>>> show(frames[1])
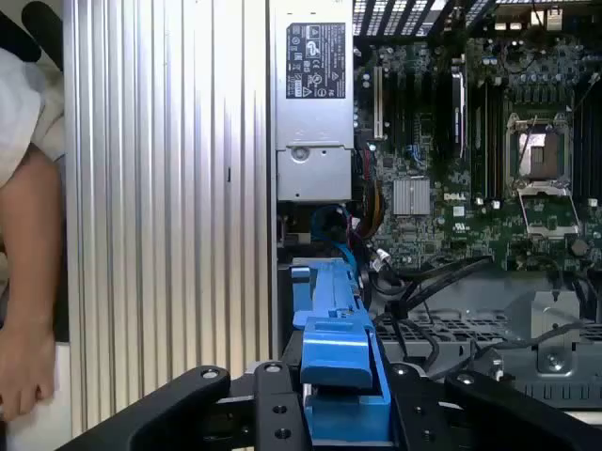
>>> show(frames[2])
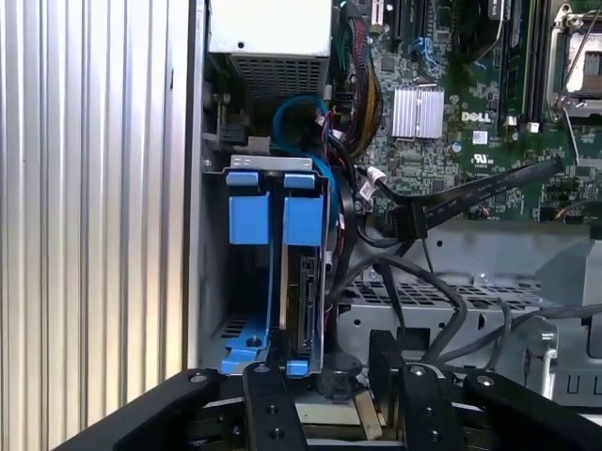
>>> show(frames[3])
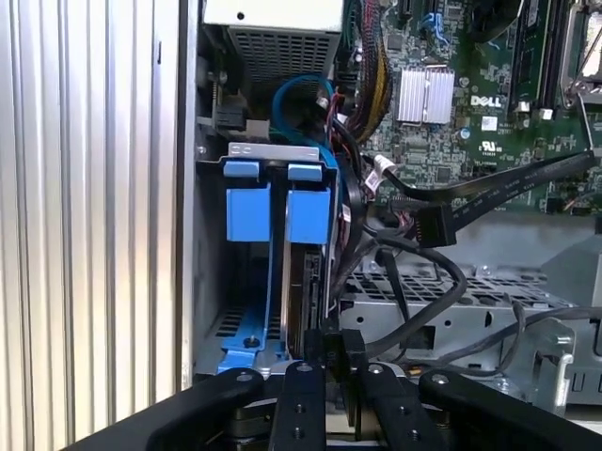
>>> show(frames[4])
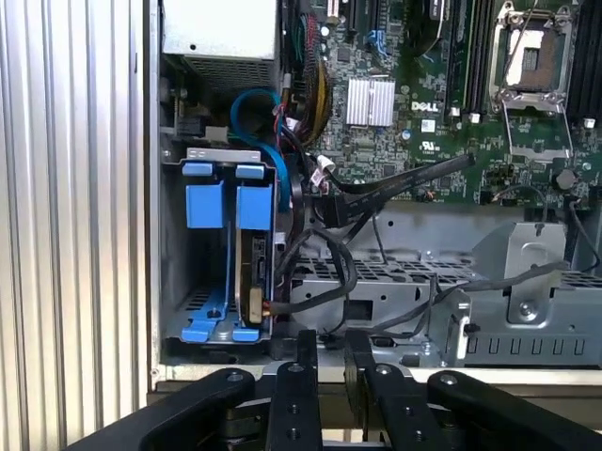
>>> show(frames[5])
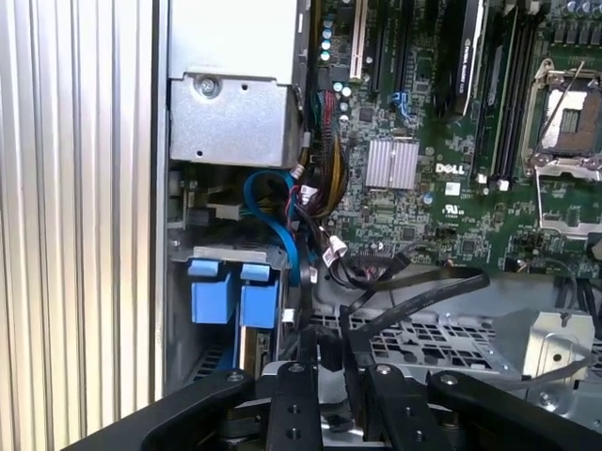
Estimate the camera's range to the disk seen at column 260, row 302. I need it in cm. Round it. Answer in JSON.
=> {"answer_cm": 22}
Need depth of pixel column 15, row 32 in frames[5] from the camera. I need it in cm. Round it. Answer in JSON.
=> {"answer_cm": 35}
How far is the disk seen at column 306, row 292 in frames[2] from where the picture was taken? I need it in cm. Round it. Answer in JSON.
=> {"answer_cm": 21}
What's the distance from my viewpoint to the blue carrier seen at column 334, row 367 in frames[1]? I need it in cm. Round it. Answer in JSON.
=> {"answer_cm": 10}
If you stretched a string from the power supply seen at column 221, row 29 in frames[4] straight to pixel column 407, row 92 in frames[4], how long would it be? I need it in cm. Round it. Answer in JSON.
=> {"answer_cm": 21}
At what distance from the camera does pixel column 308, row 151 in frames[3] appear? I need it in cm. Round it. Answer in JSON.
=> {"answer_cm": 18}
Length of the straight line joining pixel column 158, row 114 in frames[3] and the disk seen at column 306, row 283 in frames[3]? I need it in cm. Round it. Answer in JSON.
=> {"answer_cm": 23}
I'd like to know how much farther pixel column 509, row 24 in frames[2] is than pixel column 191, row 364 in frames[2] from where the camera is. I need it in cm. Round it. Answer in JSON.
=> {"answer_cm": 12}
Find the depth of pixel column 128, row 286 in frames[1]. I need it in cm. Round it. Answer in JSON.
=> {"answer_cm": 49}
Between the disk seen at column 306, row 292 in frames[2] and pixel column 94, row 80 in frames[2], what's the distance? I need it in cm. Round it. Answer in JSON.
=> {"answer_cm": 30}
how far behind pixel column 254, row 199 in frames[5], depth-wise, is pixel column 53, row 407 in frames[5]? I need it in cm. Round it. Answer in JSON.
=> {"answer_cm": 13}
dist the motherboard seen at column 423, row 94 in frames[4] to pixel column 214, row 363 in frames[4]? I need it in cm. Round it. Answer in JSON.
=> {"answer_cm": 30}
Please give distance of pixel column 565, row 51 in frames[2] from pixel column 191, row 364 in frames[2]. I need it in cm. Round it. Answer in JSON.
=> {"answer_cm": 39}
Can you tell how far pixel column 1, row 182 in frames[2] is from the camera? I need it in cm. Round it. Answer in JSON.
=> {"answer_cm": 35}
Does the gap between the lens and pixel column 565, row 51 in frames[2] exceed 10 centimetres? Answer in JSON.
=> {"answer": true}
